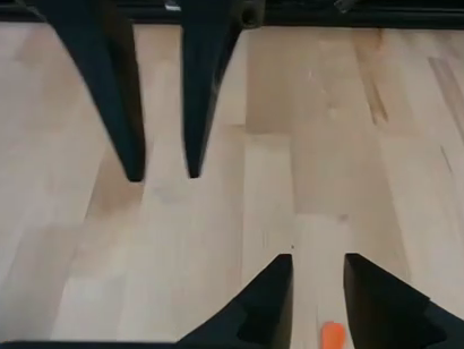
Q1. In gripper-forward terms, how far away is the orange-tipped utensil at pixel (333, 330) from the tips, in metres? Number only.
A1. 0.132

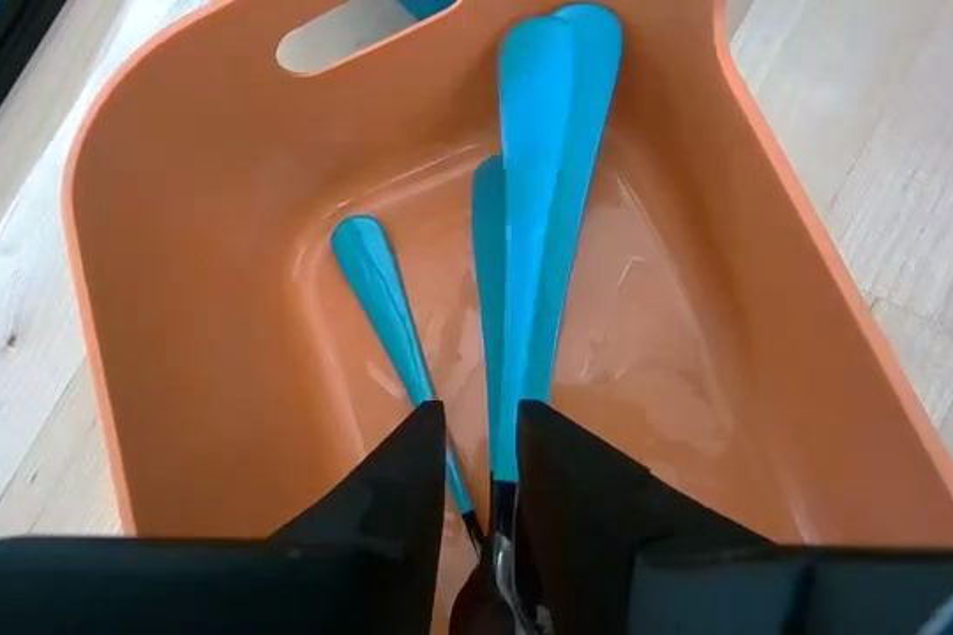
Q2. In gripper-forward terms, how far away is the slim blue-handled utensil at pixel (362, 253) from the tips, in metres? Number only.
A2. 0.078

